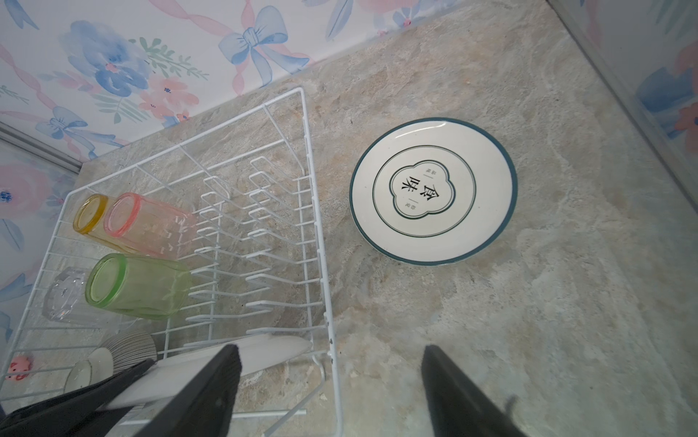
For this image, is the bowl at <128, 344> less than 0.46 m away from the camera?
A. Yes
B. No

A. Yes

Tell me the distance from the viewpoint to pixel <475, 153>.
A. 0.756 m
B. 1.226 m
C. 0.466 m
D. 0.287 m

D. 0.287 m

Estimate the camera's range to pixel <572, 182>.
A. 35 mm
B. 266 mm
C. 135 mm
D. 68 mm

B. 266 mm

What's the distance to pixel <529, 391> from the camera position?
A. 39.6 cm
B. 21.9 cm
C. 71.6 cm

B. 21.9 cm

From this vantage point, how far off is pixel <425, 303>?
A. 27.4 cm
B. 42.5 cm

A. 27.4 cm

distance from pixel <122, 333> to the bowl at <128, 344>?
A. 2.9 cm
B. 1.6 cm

A. 2.9 cm

